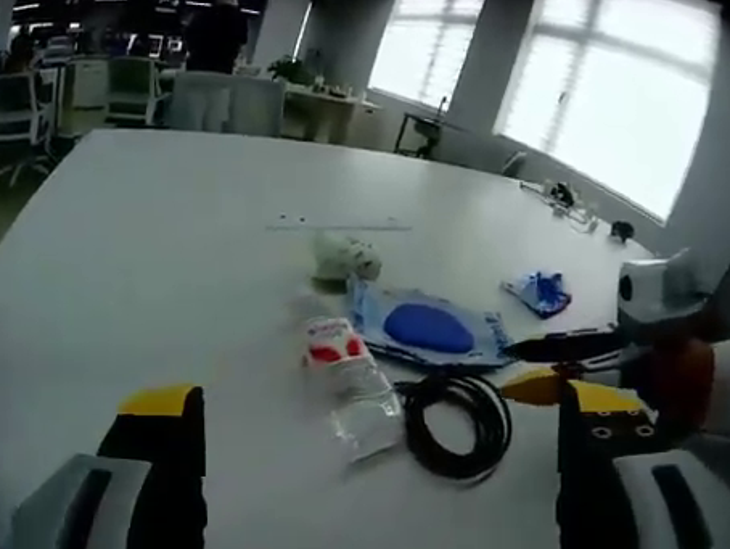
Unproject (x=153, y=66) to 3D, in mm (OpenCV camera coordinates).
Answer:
(-1574, -1440, 1759)

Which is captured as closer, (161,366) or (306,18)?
(161,366)

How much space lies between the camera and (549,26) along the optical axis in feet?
6.643

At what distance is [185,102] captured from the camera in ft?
3.149

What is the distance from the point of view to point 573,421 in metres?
0.083

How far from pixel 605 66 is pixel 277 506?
2.971m

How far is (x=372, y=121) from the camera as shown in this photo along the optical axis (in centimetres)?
338.7

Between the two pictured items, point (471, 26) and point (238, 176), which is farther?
point (471, 26)

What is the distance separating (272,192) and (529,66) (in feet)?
9.293

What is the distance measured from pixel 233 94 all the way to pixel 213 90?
0.273ft

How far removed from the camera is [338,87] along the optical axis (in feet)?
10.923

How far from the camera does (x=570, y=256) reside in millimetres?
834

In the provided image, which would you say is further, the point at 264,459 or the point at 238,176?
the point at 238,176

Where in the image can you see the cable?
[457, 421]

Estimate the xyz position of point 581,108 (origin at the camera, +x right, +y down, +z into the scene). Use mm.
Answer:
(1681, -1250, 2006)

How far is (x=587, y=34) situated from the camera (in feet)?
5.765

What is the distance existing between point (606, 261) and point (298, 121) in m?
4.546

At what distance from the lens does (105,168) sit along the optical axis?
52.7 centimetres
